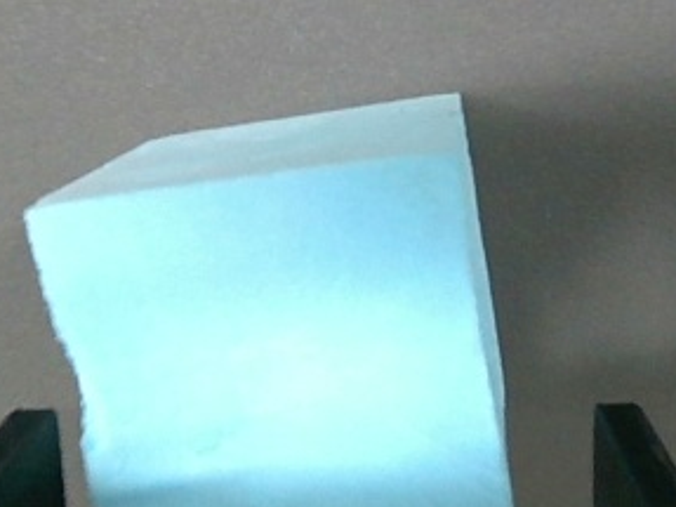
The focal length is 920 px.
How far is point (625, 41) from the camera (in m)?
0.171
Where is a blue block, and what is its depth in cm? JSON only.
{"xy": [269, 293], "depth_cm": 11.8}
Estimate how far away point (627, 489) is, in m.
0.129
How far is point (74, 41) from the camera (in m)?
0.178
